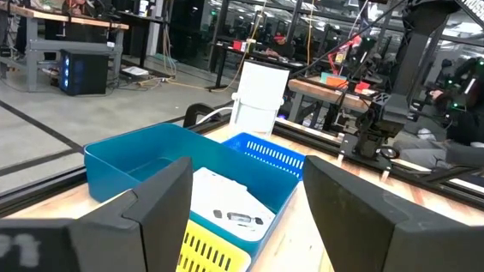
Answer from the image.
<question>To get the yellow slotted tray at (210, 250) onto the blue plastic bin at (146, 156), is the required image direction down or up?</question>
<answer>up</answer>
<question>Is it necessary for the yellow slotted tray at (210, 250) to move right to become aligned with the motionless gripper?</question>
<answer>yep</answer>
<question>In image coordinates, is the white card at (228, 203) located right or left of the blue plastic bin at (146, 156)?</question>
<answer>right</answer>
